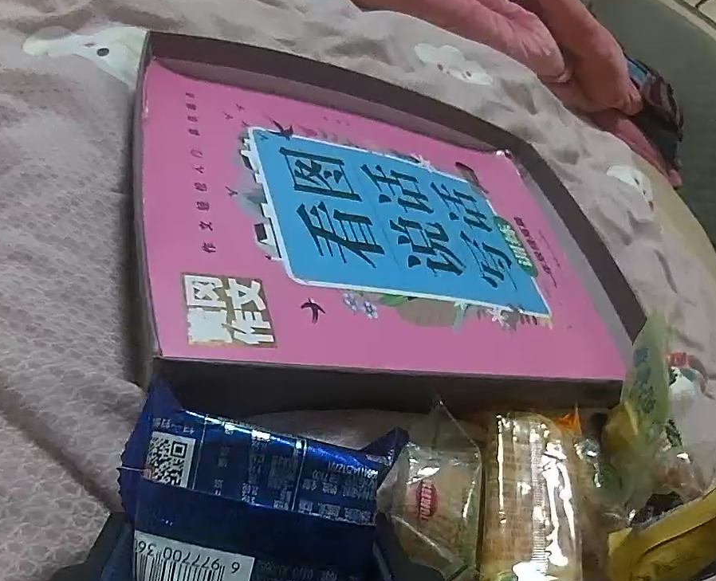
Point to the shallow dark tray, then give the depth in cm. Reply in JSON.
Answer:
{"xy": [590, 249], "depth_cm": 33.6}

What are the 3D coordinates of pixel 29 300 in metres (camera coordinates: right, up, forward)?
(-0.100, 0.001, 0.128)

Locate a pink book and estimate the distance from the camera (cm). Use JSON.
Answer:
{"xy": [342, 233], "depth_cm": 22.8}

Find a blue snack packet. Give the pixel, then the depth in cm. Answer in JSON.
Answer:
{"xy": [253, 535], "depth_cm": 9.0}

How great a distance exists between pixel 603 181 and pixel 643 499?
0.431 m

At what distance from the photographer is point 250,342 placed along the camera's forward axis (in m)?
0.163

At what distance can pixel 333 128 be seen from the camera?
0.973 feet

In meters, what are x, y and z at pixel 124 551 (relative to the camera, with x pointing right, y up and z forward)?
(-0.046, -0.052, 0.081)

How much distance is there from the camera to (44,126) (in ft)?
0.599

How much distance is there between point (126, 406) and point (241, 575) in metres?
0.055

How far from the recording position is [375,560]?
92mm

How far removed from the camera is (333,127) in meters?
0.298

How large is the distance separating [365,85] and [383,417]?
0.795 feet

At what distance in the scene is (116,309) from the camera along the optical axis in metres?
0.146

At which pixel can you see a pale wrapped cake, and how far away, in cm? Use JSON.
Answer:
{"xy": [430, 512], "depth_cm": 13.0}

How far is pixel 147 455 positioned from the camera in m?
0.089

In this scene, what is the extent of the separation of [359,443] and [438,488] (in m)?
0.028

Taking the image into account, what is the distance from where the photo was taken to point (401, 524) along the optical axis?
12.6 centimetres

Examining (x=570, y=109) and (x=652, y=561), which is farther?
(x=570, y=109)

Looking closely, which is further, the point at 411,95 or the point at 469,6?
the point at 469,6

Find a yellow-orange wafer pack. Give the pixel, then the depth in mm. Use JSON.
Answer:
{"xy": [529, 529], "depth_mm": 144}

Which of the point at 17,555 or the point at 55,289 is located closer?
the point at 17,555
